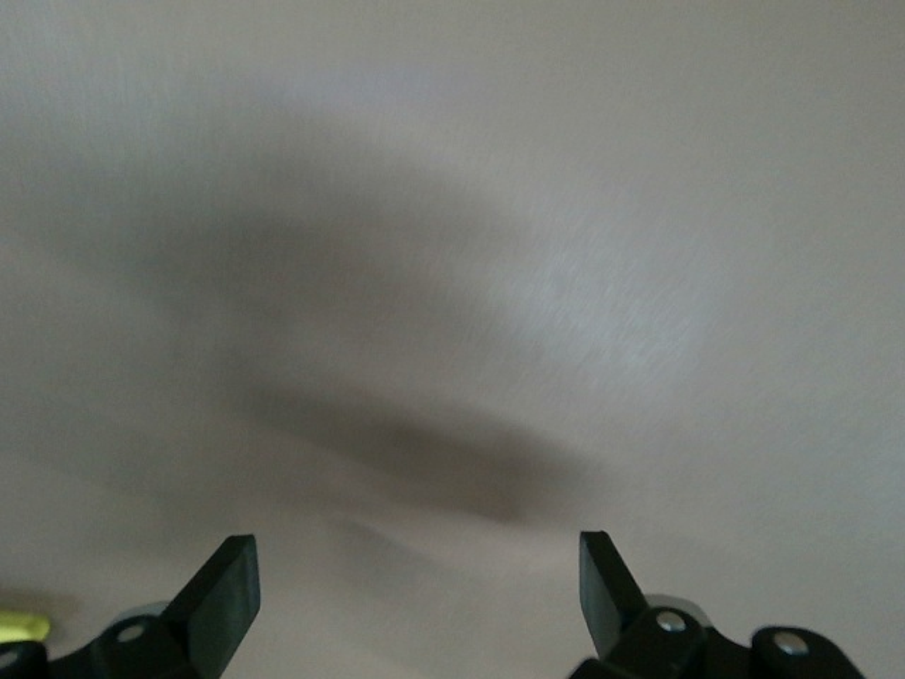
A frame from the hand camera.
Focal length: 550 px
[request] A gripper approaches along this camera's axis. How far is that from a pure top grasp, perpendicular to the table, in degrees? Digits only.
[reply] 8
